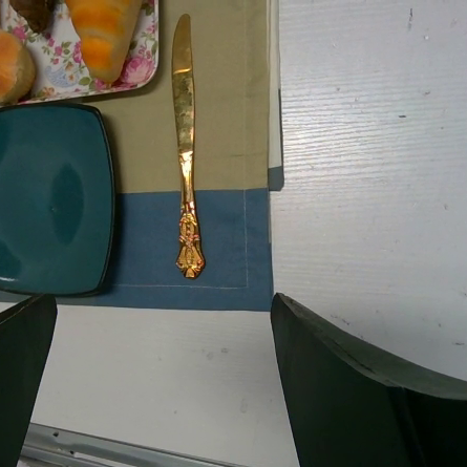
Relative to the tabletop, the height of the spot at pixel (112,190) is 1.9 cm.
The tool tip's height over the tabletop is 21.3 cm.
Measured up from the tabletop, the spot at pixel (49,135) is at 1.9 cm.
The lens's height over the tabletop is 34.8 cm.
